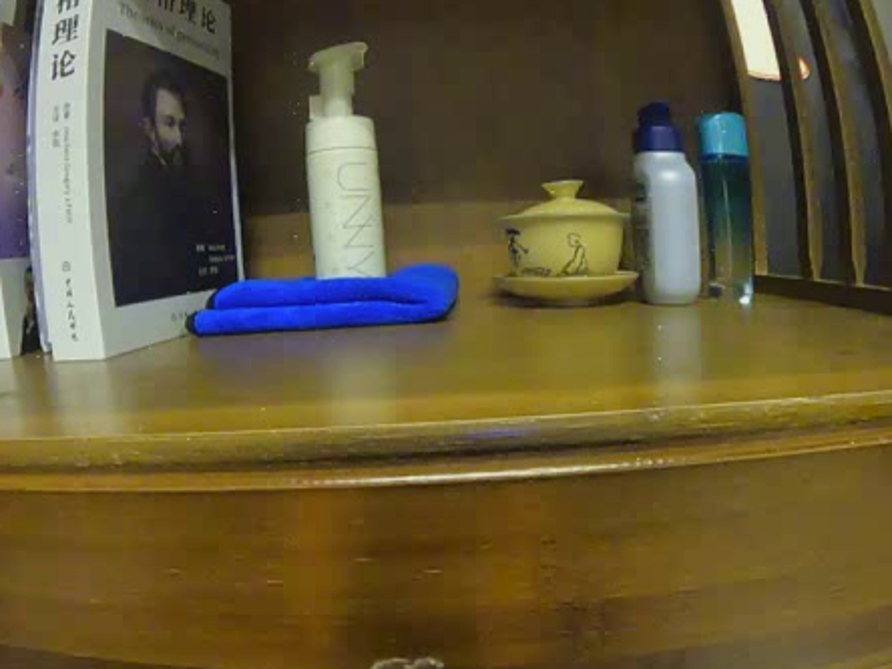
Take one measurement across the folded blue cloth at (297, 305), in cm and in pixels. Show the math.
Real size ≈ 14.3 cm
Edges: (196, 315), (456, 290)
Size in pixels = sqrt((456 - 196)^2 + (315 - 290)^2) = 261 px
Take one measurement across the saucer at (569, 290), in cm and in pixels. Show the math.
Real size ≈ 7.6 cm
Edges: (505, 291), (632, 287)
Size in pixels = sqrt((632 - 505)^2 + (291 - 287)^2) = 127 px
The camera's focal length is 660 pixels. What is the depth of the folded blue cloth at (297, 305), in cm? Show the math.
Depth = focal length * real size / size in pixels = 660 * 14.3 / 261 = 36.2 cm
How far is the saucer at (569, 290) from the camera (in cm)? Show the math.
Depth = focal length * real size / size in pixels = 660 * 7.6 / 127 = 39.5 cm
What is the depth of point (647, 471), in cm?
14.3
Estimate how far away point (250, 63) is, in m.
0.448
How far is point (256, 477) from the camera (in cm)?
15.1
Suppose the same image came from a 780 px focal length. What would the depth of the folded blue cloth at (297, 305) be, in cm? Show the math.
Depth = focal length * real size / size in pixels = 780 * 14.3 / 261 = 42.7 cm
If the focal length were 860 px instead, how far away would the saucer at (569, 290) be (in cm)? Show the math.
Depth = focal length * real size / size in pixels = 860 * 7.6 / 127 = 51.5 cm
